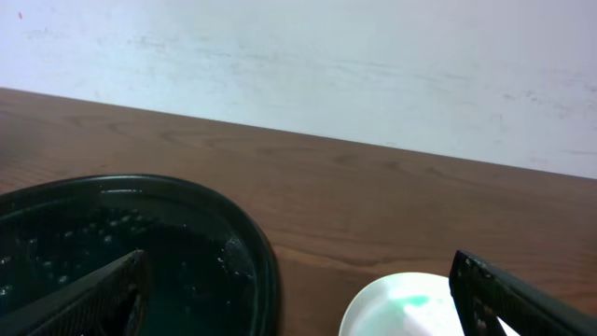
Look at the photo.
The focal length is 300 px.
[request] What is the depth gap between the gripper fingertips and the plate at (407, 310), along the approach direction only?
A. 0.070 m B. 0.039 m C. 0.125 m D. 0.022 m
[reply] C. 0.125 m
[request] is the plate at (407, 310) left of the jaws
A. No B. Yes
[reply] A. No
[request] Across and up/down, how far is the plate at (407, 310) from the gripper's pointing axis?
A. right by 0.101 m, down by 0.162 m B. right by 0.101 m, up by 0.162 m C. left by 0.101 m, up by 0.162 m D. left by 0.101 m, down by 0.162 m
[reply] A. right by 0.101 m, down by 0.162 m
